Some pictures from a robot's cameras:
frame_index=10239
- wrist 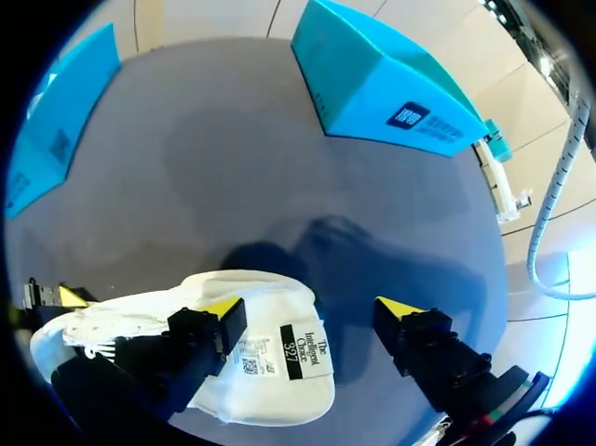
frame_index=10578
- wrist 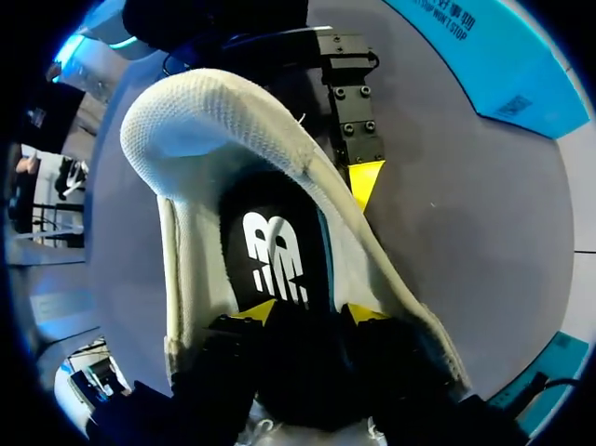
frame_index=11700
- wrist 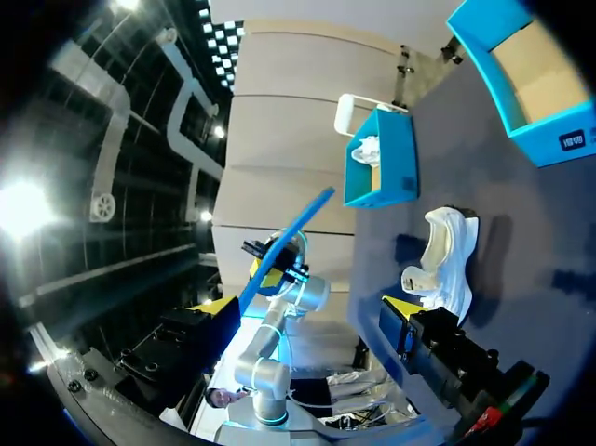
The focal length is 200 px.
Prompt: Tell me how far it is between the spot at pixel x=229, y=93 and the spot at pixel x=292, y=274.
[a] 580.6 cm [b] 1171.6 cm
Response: a

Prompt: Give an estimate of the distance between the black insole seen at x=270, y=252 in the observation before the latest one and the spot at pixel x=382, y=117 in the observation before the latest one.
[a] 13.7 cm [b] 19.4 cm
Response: a

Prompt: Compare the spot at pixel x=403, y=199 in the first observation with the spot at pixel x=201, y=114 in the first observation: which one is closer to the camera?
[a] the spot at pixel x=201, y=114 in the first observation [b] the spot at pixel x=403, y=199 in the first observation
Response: a

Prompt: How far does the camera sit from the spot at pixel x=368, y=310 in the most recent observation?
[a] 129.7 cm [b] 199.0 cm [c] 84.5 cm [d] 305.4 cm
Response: c

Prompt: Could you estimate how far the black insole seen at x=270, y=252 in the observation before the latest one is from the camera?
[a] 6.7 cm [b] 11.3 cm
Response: b

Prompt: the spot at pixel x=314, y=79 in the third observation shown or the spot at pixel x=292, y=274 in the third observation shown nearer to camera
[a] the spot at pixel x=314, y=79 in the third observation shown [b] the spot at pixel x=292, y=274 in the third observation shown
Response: b

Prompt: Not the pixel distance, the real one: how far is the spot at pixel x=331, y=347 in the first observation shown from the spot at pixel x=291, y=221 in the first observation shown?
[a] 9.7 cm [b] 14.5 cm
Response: b

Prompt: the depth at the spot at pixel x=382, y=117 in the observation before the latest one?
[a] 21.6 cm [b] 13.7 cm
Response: b

